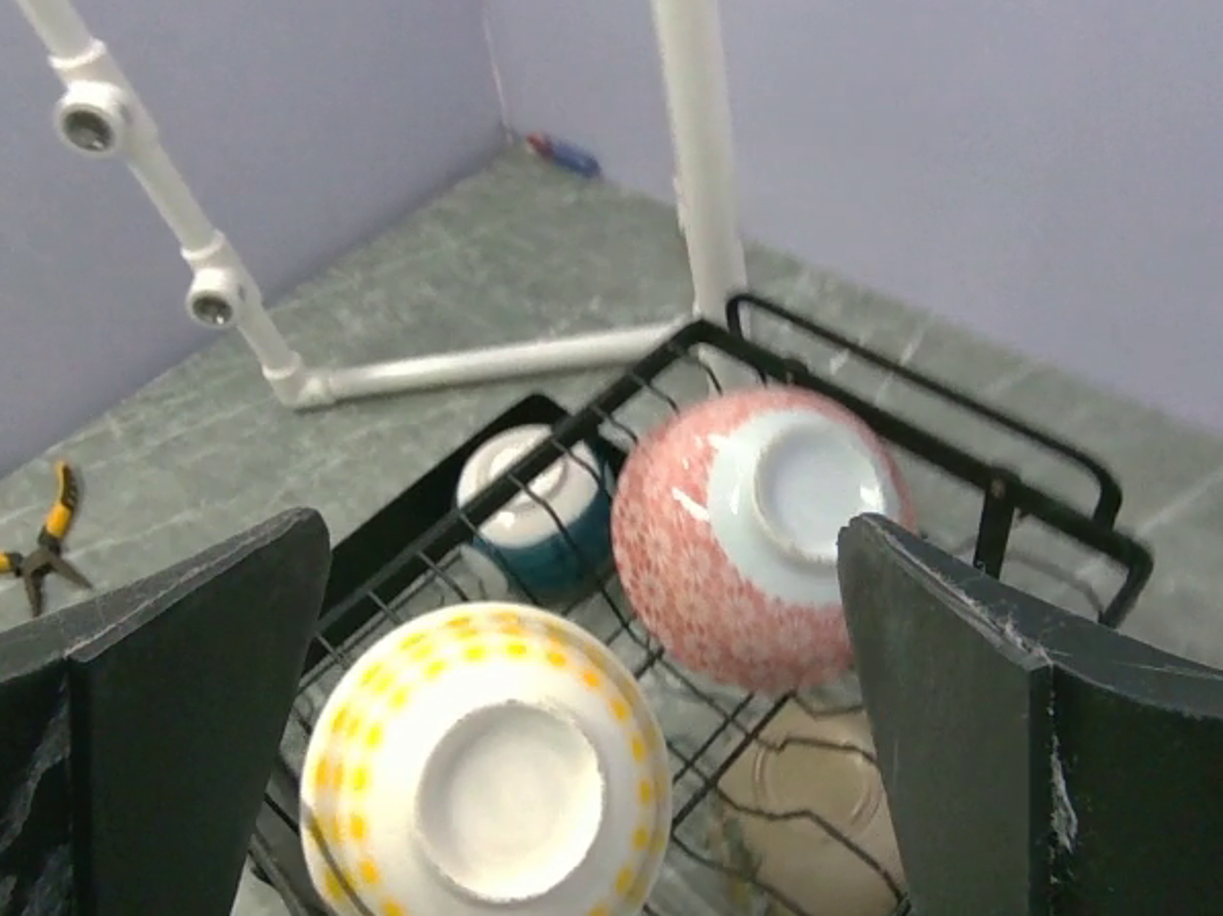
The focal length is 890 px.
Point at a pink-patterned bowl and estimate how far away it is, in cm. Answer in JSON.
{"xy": [748, 480], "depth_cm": 29.2}
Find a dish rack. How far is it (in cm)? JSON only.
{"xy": [1000, 505], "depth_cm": 33.2}
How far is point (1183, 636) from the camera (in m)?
0.52
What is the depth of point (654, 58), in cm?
80.2
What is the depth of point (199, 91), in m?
0.79
